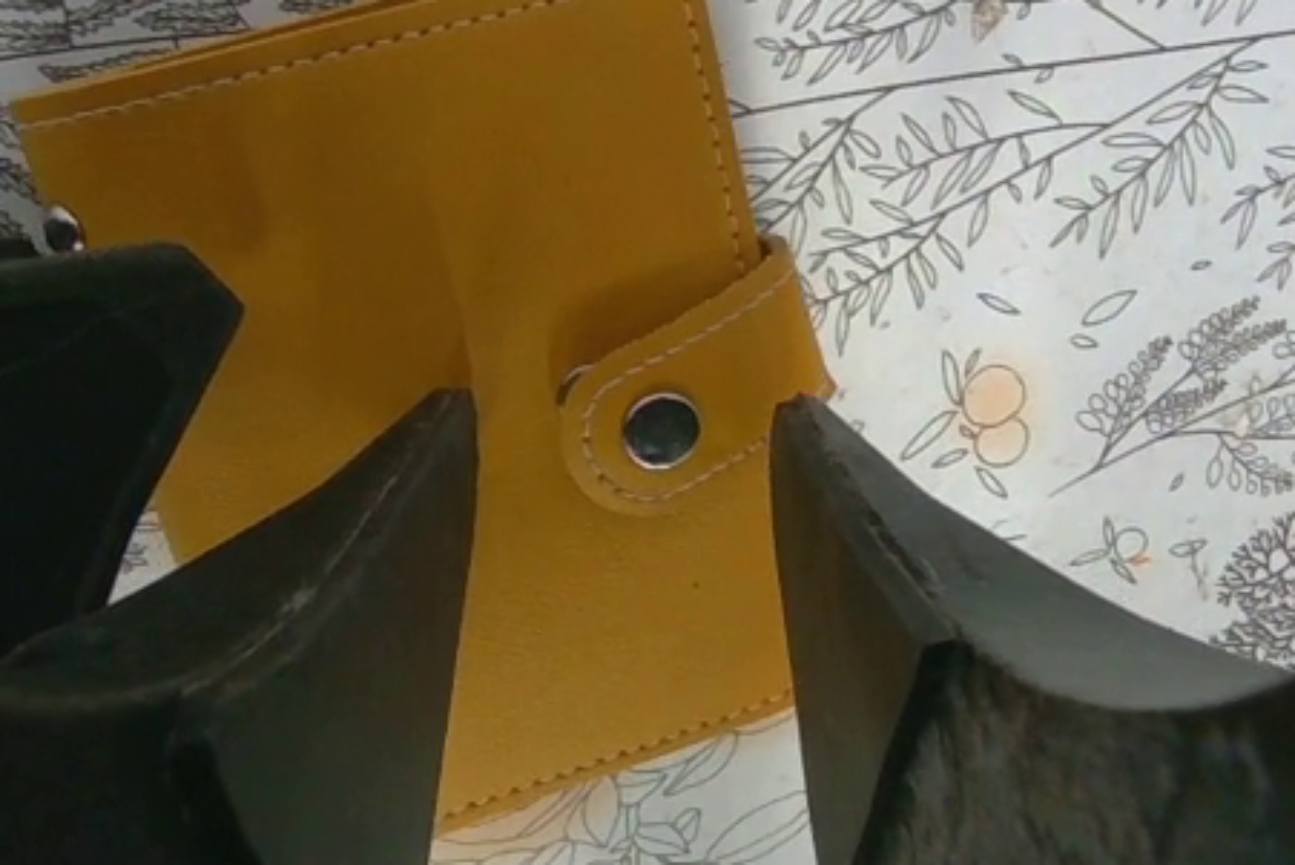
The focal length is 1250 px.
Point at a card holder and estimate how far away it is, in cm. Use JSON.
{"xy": [435, 159], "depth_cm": 14.4}
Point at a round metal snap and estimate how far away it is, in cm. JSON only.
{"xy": [664, 423], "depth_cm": 15.3}
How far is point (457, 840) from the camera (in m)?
0.181
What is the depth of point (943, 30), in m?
0.170
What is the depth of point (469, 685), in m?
0.157
